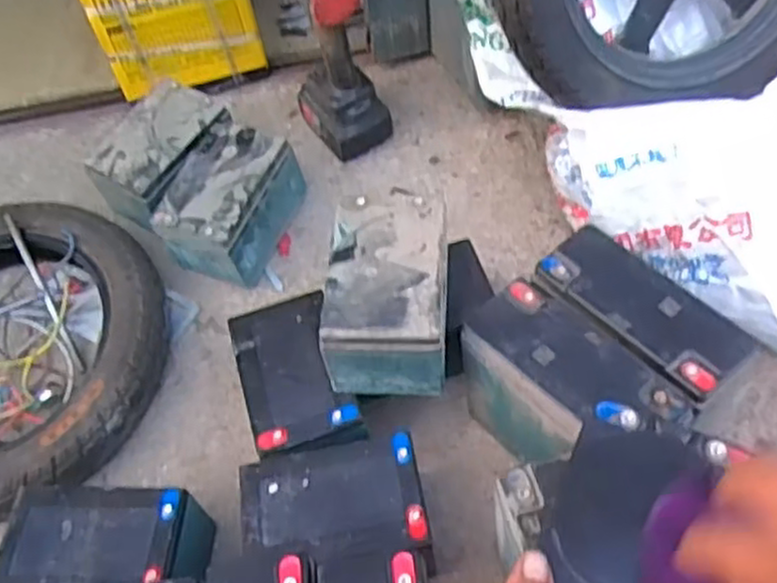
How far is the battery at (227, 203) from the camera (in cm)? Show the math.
Endpoints: (268, 134), (192, 270)
Physical size ≈ 17.4 cm
Size in the image = √((268 - 192)² + (270 - 134)²) = 156 px
Focal length ≈ 750 px
Depth = focal length · physical size / size in the image = 750 · 17.4 / 156 = 83.7 cm
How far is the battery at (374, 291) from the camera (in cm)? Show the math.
Endpoints: (396, 188), (396, 395)
Physical size ≈ 18.2 cm
Size in the image = 395 - 188 = 207 px
Depth = focal length · physical size / size in the image = 750 · 18.2 / 207 = 65.9 cm
